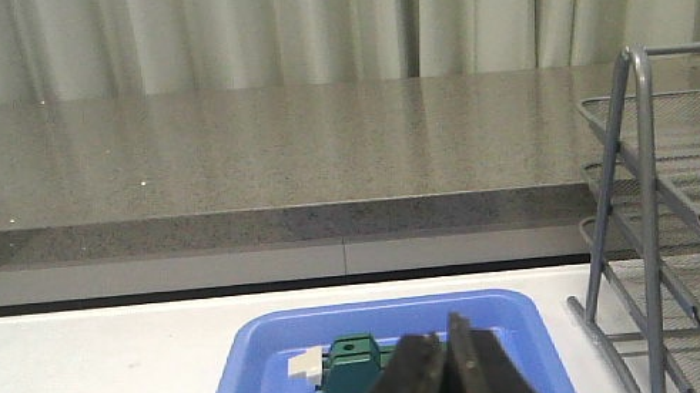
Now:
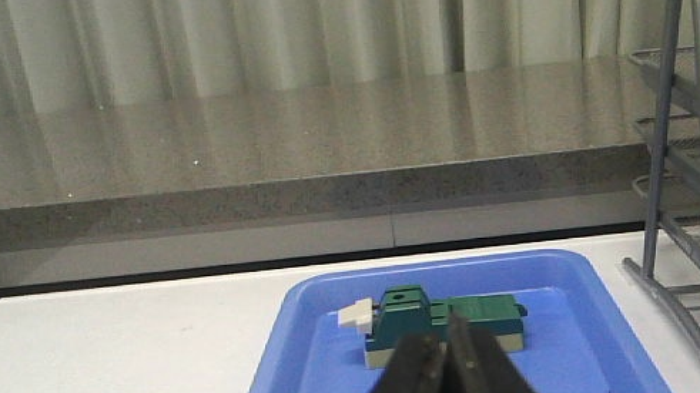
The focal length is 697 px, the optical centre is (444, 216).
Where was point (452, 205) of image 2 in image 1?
[404, 236]
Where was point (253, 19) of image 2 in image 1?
[203, 17]
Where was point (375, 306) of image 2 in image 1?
[325, 355]
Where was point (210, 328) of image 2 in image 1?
[158, 365]
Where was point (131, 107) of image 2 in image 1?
[75, 104]
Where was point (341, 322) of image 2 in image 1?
[291, 372]
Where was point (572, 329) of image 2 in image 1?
hidden
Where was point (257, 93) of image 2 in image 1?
[207, 92]
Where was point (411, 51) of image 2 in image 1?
[366, 55]
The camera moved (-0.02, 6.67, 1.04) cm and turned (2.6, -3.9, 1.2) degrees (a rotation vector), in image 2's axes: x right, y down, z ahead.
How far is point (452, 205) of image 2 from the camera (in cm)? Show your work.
Same point in image 1: (404, 236)
Lens distortion: small
Without the rotation = (404, 236) rotated by (-2.6, 3.9, -1.2) degrees = (452, 268)
Shift in y = 268 − 205 = 63 px
Pixels from centre = 268 − 216 = 52 px
Depth = (focal length × move down − pixels from centre × move ahead) / shift = (697 × 6.67 − 52 × 1.04) / 63 = (4648.99 − 54.08) / 63 = 4594.91 / 63 = 72.9 cm
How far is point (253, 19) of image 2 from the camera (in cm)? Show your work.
Same point in image 1: (203, 17)
Lens distortion: small
Without the rotation = (203, 17) rotated by (-2.6, 3.9, -1.2) degrees = (254, 59)
Shift in y = 59 − 19 = 40 px
Pixels from centre = 59 − 216 = -157 px
Depth = (focal length × move down − pixels from centre × move ahead) / shift = (697 × 6.67 − (-157) × 1.04) / 40 = (4648.99 − (-163.28)) / 40 = 4812.27 / 40 = 120.3 cm
